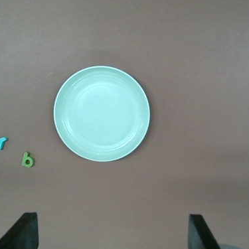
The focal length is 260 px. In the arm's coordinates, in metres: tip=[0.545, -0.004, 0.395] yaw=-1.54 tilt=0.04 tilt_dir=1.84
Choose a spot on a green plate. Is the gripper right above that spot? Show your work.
Green plate: pixel (102, 113)
Going straight down, the gripper lands at: (132, 131)
Error right in the picture ≈ -0.064 m
Error up in the picture ≈ 0.039 m
Picture right, in the arm's axes = (cos(yaw), sin(yaw)) = (cos(-1.54), sin(-1.54)) = (0.031, -1.000)
Picture up, in the arm's axes = (-sin(yaw), cos(yaw)) = (1.000, 0.031)
Move = error right × picture right + error up × picture up = -0.064 × (0.031, -1.000) + 0.039 × (1.000, 0.031) = (0.037, 0.065) m
New position = tip + move = (0.545, -0.004) + (0.037, 0.065) = (0.582, 0.061) m
Distance to move = √(0.037² + 0.065²) = 0.075 m
Lined up (within 0.02 m)? 0.075 ≥ 0.02, so no
